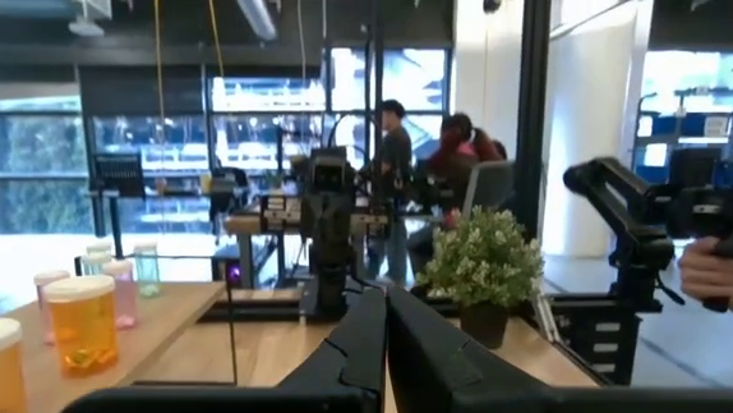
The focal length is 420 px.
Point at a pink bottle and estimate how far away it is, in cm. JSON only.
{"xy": [125, 317], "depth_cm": 38.9}
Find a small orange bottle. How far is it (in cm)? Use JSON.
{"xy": [79, 296], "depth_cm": 29.5}
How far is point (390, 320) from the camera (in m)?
0.088
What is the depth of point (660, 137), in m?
4.379
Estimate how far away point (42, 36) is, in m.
4.134
